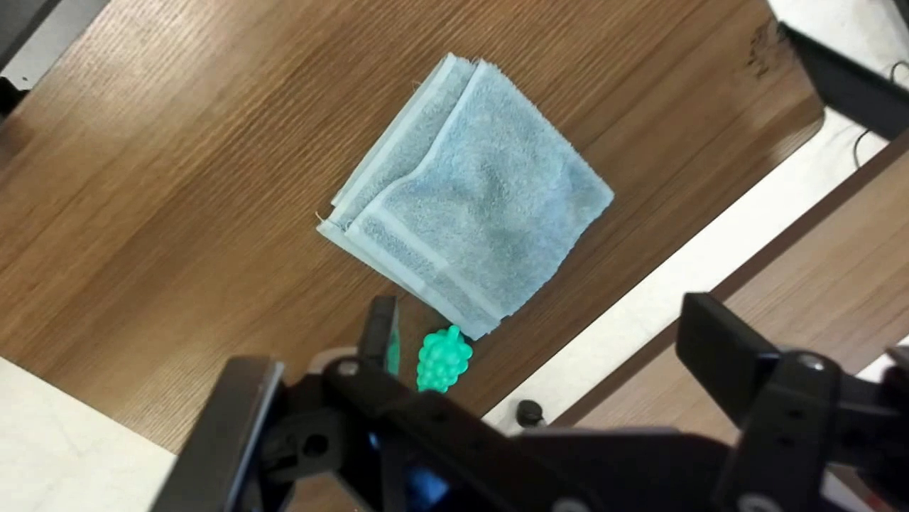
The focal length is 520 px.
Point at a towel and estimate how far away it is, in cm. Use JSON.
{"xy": [471, 201], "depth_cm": 42.1}
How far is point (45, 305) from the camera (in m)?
0.399
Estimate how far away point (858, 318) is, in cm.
46.7
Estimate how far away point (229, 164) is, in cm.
38.4
